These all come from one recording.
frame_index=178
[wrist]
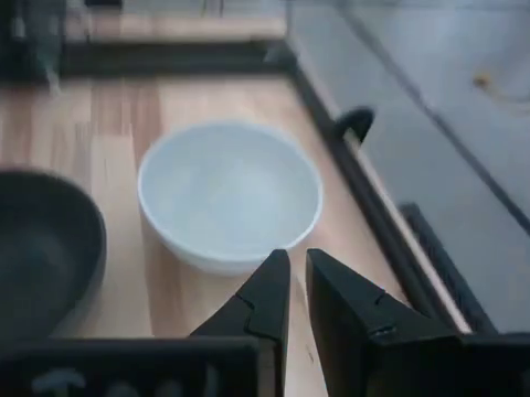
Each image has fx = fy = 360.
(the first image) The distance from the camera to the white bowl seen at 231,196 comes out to 0.37 meters.
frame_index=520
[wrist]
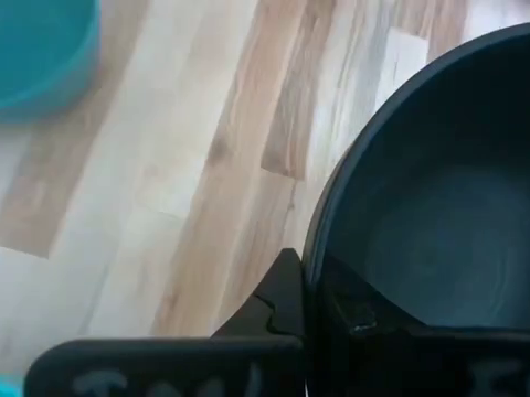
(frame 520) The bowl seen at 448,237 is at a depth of 0.13 meters.
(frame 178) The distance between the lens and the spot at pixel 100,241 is 0.24 meters.
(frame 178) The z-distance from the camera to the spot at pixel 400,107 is 2.15 meters.
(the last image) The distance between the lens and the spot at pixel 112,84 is 0.30 meters.
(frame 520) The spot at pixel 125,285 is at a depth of 0.26 meters.
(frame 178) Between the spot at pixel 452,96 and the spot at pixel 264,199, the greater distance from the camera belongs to the spot at pixel 452,96.
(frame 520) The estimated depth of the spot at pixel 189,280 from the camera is 0.27 meters.
